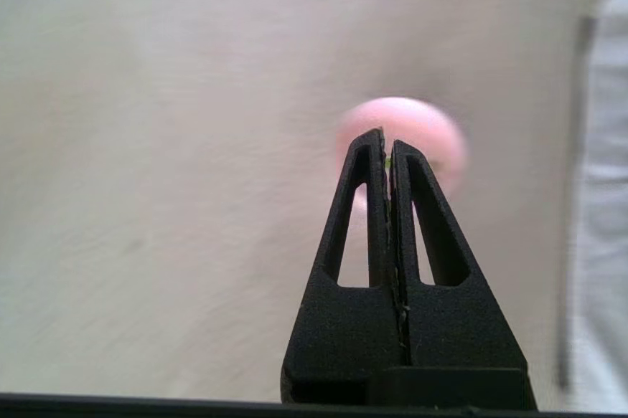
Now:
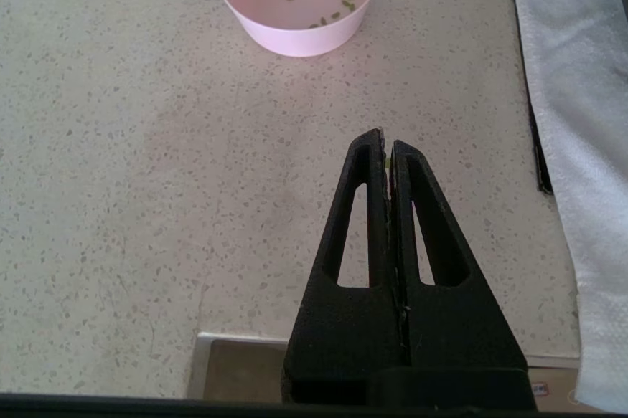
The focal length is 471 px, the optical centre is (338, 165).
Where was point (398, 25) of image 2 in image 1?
[470, 200]
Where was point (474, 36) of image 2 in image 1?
[532, 224]
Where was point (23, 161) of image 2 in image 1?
[153, 255]
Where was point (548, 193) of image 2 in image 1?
[568, 389]
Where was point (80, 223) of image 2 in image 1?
[187, 319]
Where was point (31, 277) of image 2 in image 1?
[143, 356]
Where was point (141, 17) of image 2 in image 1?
[263, 149]
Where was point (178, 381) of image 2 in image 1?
out of view
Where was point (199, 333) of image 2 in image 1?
out of view
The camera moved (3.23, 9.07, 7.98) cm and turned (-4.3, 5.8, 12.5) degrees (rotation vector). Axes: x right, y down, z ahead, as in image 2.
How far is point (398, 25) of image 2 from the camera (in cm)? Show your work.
In image 1: (470, 200)
Lens distortion: small
Corrected for the turn = (470, 200) rotated by (4.3, -5.8, -12.5) degrees = (421, 141)
Disparity in y = 141 − 25 = 116 px
Pixels from centre = 141 − 165 = -24 px
Depth = (focal length × move down − pixels from centre × move ahead) ÷ disparity = (471 × 9.07 − (-24) × 7.98) ÷ 116 = (4271.97 − (-191.52)) ÷ 116 = 4463.49 ÷ 116 = 38.5 cm
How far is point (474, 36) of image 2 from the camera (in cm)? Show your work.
In image 1: (532, 224)
Lens distortion: small
Corrected for the turn = (532, 224) rotated by (4.3, -5.8, -12.5) degrees = (482, 151)
Disparity in y = 151 − 36 = 115 px
Pixels from centre = 151 − 165 = -14 px
Depth = (focal length × move down − pixels from centre × move ahead) ÷ disparity = (471 × 9.07 − (-14) × 7.98) ÷ 115 = (4271.97 − (-111.72)) ÷ 115 = 4383.69 ÷ 115 = 38.1 cm
